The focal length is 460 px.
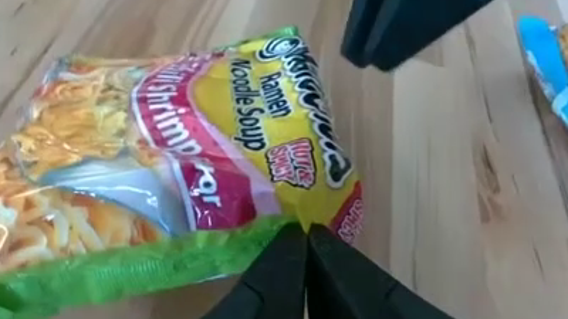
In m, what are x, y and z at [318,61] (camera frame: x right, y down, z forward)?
(0.019, -0.055, 0.260)

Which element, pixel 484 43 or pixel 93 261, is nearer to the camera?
pixel 93 261

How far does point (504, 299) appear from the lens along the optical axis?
0.196 metres

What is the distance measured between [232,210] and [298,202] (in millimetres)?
17

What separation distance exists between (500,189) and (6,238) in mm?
215

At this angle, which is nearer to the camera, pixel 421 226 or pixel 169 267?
pixel 169 267

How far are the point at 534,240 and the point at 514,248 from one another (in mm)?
14

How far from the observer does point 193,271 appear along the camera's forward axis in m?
0.116

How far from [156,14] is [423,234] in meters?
0.181

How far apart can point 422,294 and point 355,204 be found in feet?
0.270

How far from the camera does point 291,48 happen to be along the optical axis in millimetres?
157

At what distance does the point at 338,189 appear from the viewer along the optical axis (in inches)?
4.88

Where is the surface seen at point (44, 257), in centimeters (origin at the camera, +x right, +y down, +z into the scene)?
(-5.7, 2.3, 10.7)

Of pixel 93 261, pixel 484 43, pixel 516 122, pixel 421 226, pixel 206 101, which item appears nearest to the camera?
pixel 93 261

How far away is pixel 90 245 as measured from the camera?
10.9 centimetres

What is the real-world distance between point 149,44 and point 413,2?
147 millimetres

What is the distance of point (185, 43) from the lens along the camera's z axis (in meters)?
0.245

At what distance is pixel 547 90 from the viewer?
0.272 meters

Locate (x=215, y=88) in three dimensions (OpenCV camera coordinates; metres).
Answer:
(-0.021, -0.022, 0.141)

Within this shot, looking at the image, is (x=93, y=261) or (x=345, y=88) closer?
(x=93, y=261)

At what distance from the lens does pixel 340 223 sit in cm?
12.4

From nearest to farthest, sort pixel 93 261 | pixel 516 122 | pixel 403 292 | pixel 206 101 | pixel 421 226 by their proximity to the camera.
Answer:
pixel 403 292, pixel 93 261, pixel 206 101, pixel 421 226, pixel 516 122

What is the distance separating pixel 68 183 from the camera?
115 mm
